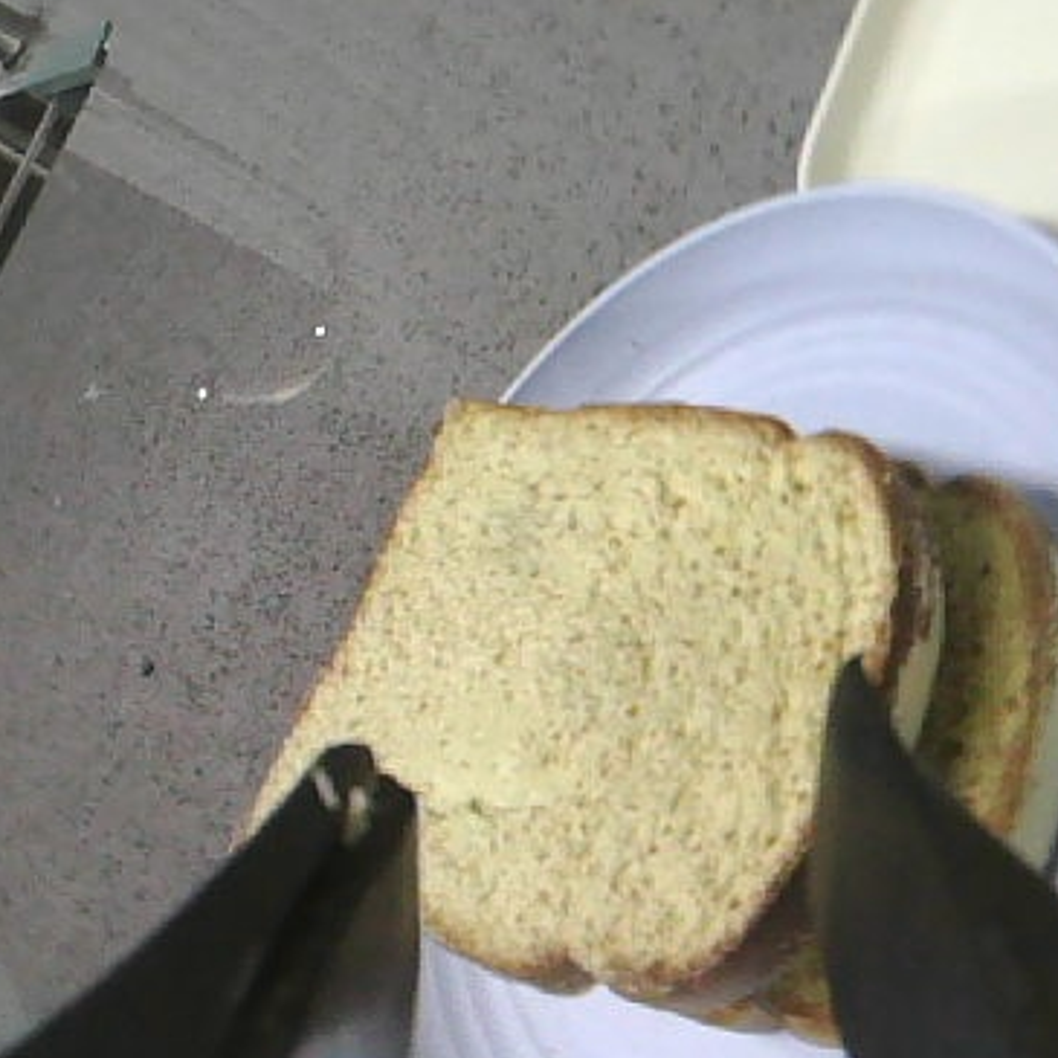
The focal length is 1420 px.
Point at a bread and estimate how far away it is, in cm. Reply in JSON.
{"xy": [621, 598], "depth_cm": 26.6}
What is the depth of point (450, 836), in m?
0.266
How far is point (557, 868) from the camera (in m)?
0.249
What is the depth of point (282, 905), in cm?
8.6
